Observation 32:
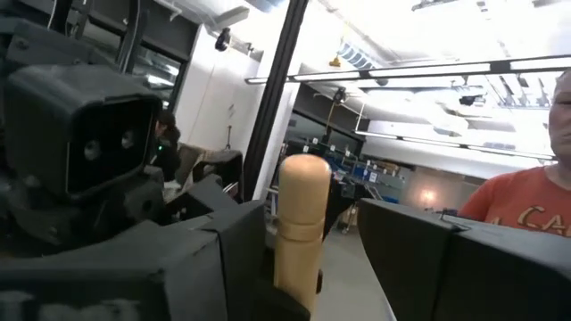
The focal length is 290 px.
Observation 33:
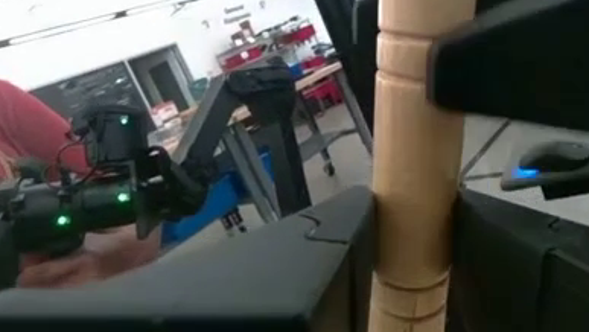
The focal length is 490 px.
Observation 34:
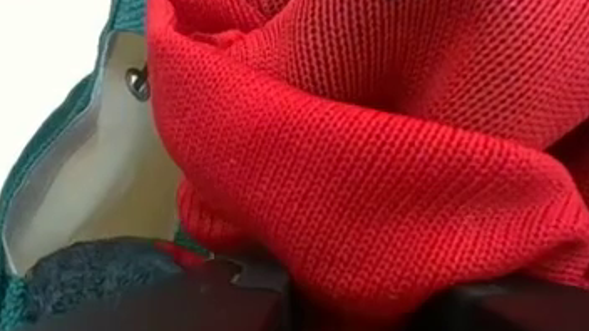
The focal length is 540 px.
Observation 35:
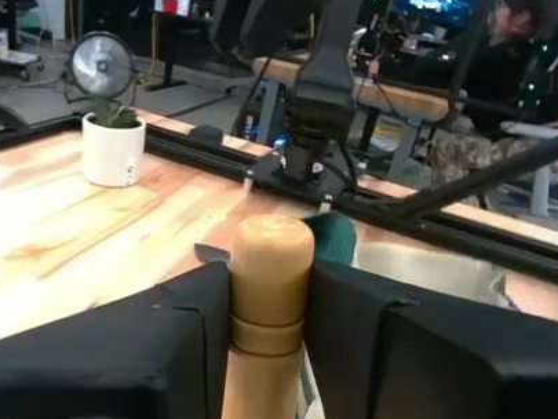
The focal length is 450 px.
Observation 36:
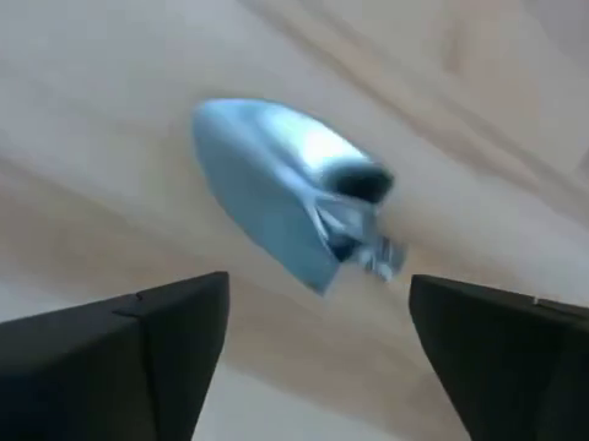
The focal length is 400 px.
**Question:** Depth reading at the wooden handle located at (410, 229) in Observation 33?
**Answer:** 0.3ft

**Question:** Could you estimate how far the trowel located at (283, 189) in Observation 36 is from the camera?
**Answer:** 0.4ft

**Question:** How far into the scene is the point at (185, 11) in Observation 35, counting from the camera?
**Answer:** 13.3ft

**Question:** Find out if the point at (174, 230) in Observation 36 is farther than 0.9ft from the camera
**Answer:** No

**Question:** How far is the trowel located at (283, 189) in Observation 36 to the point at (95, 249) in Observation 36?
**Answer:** 0.2ft

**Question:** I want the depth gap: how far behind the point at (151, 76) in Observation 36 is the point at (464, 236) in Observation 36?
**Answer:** 0.1ft

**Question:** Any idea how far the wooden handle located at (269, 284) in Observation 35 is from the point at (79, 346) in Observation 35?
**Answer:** 0.2ft

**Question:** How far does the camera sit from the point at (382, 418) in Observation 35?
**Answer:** 0.2ft

